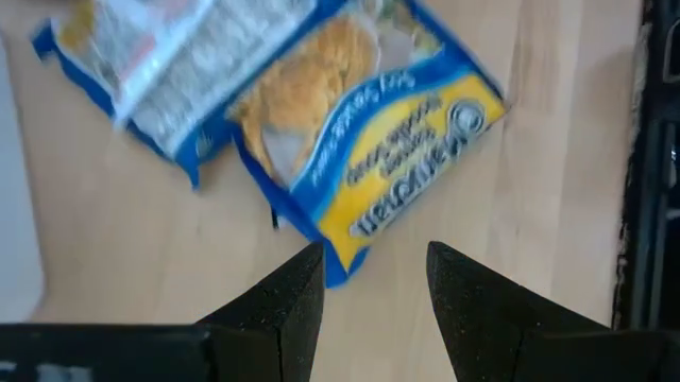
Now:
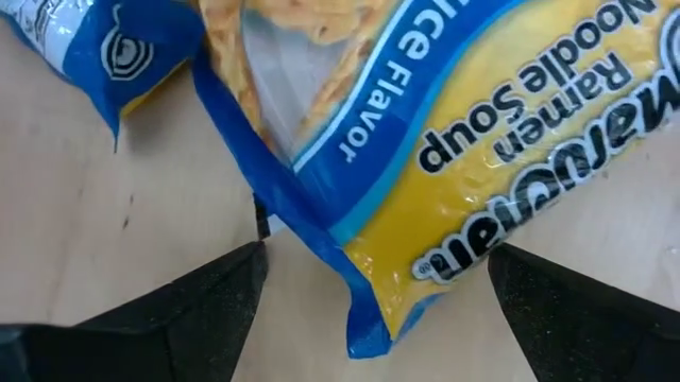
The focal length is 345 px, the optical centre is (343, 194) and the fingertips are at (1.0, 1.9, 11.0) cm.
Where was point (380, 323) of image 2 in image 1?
[338, 261]
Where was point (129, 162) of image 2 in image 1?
[197, 200]
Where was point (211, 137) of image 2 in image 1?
[241, 182]
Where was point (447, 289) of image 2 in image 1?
[369, 242]
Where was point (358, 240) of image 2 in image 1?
[322, 221]
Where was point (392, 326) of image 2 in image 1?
[345, 265]
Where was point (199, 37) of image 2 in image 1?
[240, 136]
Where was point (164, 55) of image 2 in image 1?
[217, 144]
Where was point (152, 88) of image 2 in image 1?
[211, 160]
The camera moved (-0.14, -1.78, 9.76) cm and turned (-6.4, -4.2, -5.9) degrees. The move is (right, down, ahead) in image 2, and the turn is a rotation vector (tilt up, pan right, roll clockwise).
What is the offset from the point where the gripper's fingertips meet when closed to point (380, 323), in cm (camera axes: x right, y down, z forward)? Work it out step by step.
Same point in image 1: (338, 261)
Lens distortion: small
Without the rotation = (338, 261) rotated by (6.4, 4.2, 5.9) degrees = (358, 222)
Parallax in y = 222 - 323 = -101 px
Pixels from centre = 222 - 194 = 28 px
Depth = (focal length * move down - pixels from centre * move ahead) / parallax = (345 * (-1.78) - 28 * 9.76) / (-101) = (-614.1 - 273.28) / (-101) = -887.38 / (-101) = 8.8 cm
Right of the camera = (x - centre x) * depth / focal length = (380 - 343) * 8.8 / 345 = 0.9 cm
Down from the camera = (y - centre y) * depth / focal length = (323 - 194) * 8.8 / 345 = 3.3 cm
From the fingertips = (right, down, depth) - fingertips = (0.9, 3.3, 8.8) - (1.0, 1.9, 11.0) = (-0.1, 1.4, -2.2) cm
Between the fingers? maybe
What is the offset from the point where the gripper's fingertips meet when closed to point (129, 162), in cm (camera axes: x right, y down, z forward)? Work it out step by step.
Same point in image 1: (197, 200)
Lens distortion: small
Without the rotation = (197, 200) rotated by (6.4, 4.2, 5.9) degrees = (227, 148)
Parallax in x = 227 - 129 = 98 px
Pixels from centre = 227 - 343 = -116 px
Depth = (focal length * move right - pixels from centre * move ahead) / parallax = (345 * (-0.14) - (-116) * 9.76) / 98 = (-48.3 - (-1132.16)) / 98 = 1083.86 / 98 = 11.1 cm
Right of the camera = (x - centre x) * depth / focal length = (129 - 343) * 11.1 / 345 = -6.9 cm
Down from the camera = (y - centre y) * depth / focal length = (162 - 194) * 11.1 / 345 = -1.0 cm
From the fingertips = (right, down, depth) - fingertips = (-6.9, -1.0, 11.1) - (1.0, 1.9, 11.0) = (-7.9, -2.9, 0.1) cm
Between the fingers? no
